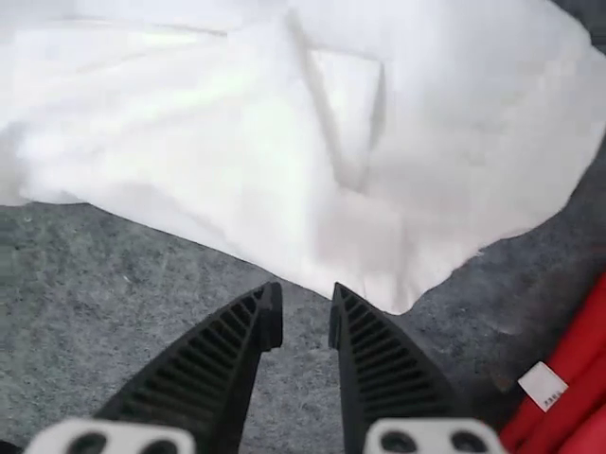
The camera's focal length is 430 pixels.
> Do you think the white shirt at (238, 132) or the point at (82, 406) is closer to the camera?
Going with the white shirt at (238, 132).
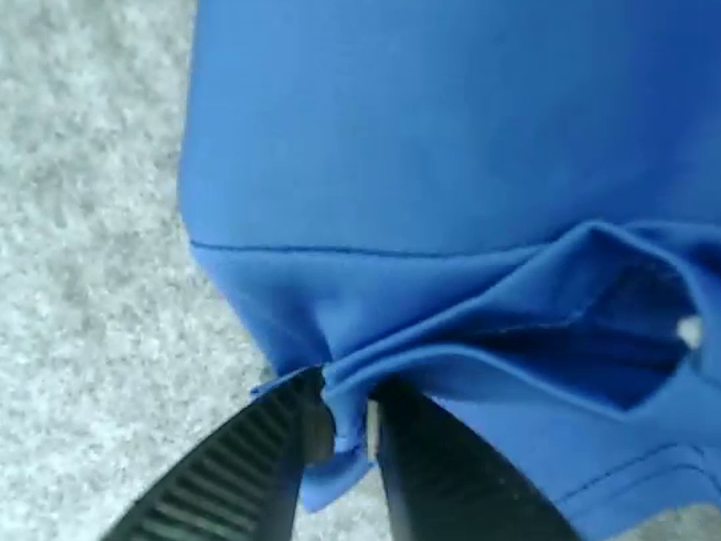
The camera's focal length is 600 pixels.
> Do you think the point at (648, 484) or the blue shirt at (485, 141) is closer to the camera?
Going with the blue shirt at (485, 141).
